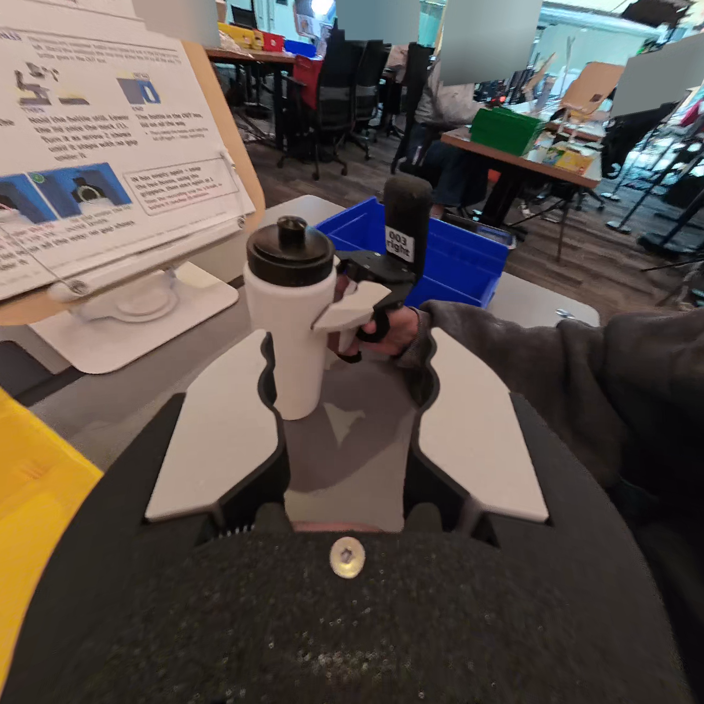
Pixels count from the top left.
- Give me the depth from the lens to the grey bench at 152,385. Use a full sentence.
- The camera's distance to the grey bench at 152,385 comes out to 0.349 meters.
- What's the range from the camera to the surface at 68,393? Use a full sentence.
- Measured from the camera, the surface at 68,393 is 0.326 meters away.
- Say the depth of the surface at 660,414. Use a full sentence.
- From the lens, the surface at 660,414 is about 0.302 meters away.
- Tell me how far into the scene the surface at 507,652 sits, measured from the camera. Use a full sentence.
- In camera coordinates, the surface at 507,652 has a depth of 0.040 meters.
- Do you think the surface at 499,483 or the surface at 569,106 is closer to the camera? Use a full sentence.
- Of the surface at 499,483 and the surface at 569,106, the shallower in depth is the surface at 499,483.
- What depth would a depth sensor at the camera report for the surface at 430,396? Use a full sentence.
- From the look of it, the surface at 430,396 is 0.089 meters from the camera.
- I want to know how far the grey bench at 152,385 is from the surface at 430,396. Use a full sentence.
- The distance separating the grey bench at 152,385 and the surface at 430,396 is roughly 0.368 meters.
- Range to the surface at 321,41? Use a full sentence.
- From the look of it, the surface at 321,41 is 3.210 meters from the camera.
